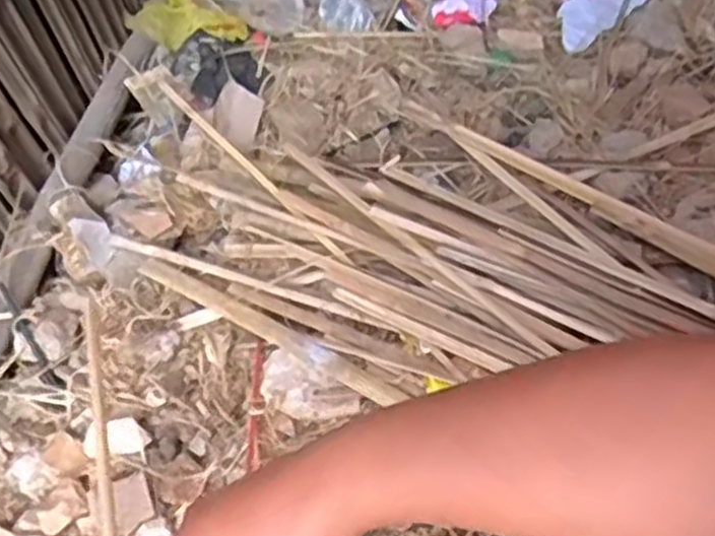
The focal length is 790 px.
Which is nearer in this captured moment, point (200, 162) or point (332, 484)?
point (332, 484)

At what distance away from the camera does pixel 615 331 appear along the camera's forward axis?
0.852 m

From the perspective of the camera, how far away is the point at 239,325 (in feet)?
3.084

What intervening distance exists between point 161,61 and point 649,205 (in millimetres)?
769

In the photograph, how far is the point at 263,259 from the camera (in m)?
1.018

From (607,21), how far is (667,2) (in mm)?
98

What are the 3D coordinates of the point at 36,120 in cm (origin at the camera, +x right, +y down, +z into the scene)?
(-41.6, -19.2, 107.7)

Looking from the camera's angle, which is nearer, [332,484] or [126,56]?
[332,484]

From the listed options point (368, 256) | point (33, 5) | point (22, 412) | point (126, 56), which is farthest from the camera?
point (126, 56)

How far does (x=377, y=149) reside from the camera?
1105mm

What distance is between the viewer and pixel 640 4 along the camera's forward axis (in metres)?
1.247

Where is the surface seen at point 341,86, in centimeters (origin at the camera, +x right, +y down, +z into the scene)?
(-2.1, -27.1, 120.1)

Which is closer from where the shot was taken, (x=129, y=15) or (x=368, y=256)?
(x=368, y=256)

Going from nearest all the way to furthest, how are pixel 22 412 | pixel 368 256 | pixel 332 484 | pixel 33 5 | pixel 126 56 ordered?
pixel 332 484, pixel 22 412, pixel 368 256, pixel 33 5, pixel 126 56

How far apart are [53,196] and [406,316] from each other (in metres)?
0.481

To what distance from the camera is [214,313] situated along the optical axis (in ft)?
3.212

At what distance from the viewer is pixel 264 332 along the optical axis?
36.54 inches

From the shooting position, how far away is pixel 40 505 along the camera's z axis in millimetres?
816

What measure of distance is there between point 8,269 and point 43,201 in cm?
12.0

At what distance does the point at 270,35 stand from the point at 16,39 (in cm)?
38.3

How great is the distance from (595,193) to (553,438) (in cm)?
68.5

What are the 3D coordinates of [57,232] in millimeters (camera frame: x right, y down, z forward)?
(-363, -42, 1001)

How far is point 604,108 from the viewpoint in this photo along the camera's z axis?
3.660 feet
